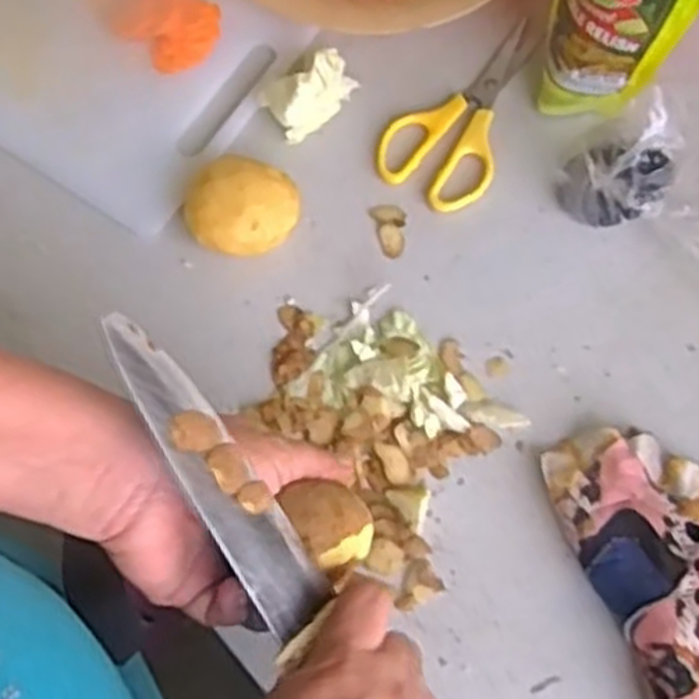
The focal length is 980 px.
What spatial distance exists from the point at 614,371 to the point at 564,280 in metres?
0.058

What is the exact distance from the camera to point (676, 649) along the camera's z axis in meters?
0.469

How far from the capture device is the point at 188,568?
413 millimetres

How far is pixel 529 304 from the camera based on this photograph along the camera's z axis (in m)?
0.557

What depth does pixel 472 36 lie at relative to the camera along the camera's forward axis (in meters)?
0.609

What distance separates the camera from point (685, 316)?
1.804 ft

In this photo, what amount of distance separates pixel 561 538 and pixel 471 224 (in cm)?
18.1

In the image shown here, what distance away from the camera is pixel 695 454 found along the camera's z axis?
0.529 m

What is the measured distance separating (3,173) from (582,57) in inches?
13.55

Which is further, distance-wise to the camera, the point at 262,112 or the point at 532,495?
the point at 262,112

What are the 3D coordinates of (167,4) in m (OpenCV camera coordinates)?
(-0.112, -0.213, 0.584)

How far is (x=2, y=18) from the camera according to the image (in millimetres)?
592

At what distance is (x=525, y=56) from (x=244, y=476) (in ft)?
1.162

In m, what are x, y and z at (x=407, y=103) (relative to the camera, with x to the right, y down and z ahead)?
(0.035, -0.152, 0.594)

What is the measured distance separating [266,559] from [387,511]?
0.460ft

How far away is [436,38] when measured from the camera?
0.607 m

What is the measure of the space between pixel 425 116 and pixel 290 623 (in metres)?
0.325

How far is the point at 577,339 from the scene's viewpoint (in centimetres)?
55.0

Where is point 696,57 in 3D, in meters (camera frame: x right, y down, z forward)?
(0.210, -0.177, 0.588)
